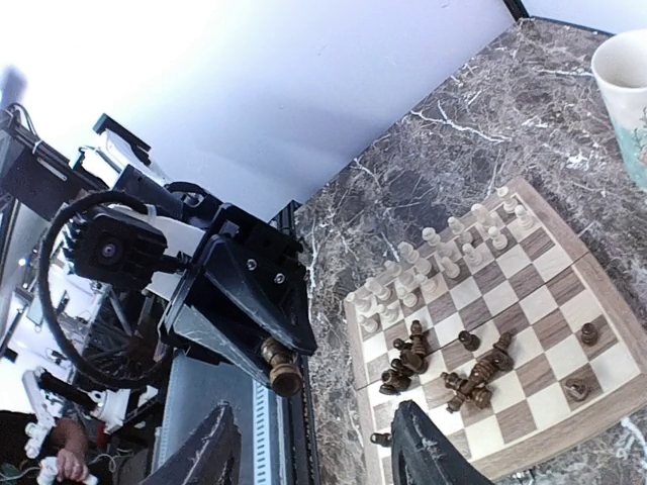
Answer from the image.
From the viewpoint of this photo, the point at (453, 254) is 37.9 cm away.
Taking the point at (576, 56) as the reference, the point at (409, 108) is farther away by 34.2 cm.
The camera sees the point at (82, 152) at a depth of 39.6 cm.
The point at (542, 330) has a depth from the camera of 25.3 cm.
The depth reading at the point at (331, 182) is 76.0 cm.
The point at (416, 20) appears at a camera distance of 60.6 cm.
